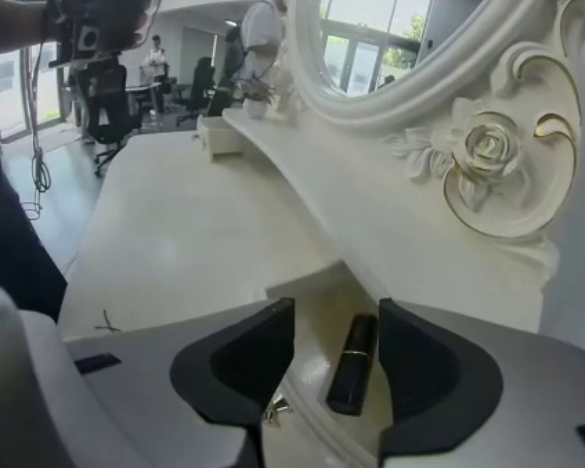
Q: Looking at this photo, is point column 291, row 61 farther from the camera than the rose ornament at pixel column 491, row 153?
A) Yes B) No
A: A)
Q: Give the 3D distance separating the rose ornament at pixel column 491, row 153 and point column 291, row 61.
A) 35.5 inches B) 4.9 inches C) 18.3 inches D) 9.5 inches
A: C)
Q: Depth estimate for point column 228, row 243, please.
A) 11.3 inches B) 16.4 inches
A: A)
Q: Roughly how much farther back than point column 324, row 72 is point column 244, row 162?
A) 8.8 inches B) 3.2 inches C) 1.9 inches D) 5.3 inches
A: D)
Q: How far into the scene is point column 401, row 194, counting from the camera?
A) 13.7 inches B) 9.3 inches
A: B)
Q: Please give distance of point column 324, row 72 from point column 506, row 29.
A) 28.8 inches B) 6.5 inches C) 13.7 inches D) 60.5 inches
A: C)
